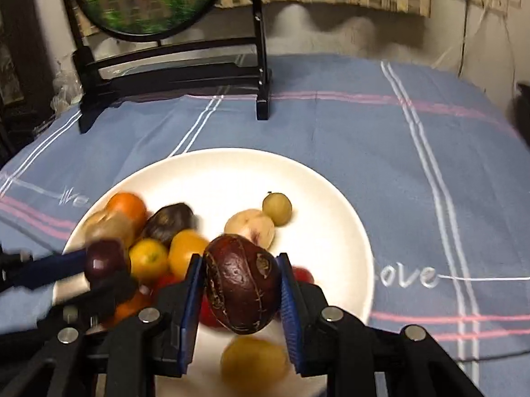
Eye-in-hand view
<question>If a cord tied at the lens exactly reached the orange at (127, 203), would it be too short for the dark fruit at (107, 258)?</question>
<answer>no</answer>
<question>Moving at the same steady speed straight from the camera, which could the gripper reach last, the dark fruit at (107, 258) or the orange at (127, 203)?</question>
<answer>the orange</answer>
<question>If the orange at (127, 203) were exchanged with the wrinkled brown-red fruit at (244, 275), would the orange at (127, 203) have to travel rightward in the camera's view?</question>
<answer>yes</answer>
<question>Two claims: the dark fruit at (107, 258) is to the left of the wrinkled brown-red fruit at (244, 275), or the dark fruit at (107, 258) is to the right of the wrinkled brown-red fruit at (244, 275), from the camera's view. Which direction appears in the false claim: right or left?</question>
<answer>right</answer>
